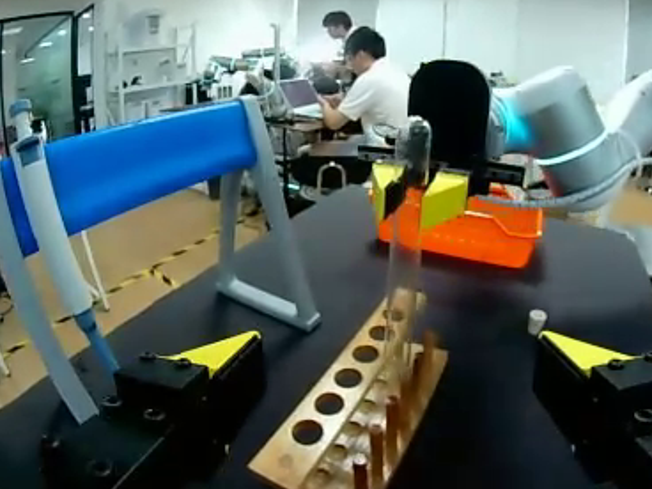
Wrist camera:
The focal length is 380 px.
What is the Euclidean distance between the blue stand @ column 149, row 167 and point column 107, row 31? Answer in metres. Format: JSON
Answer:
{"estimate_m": 4.82}
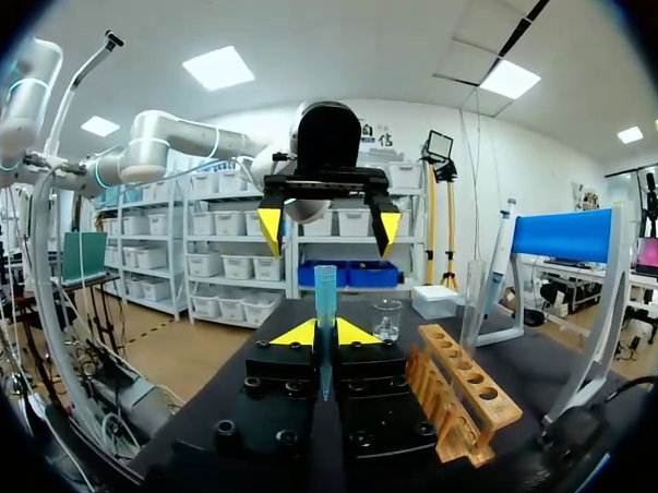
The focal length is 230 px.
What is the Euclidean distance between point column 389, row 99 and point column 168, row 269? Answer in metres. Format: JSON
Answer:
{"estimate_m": 3.39}
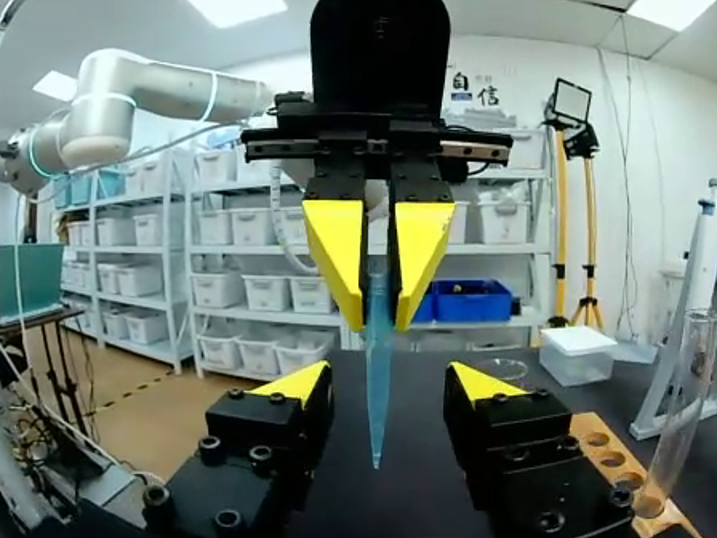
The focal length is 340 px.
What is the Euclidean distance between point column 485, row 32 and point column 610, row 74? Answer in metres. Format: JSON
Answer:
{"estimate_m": 1.14}
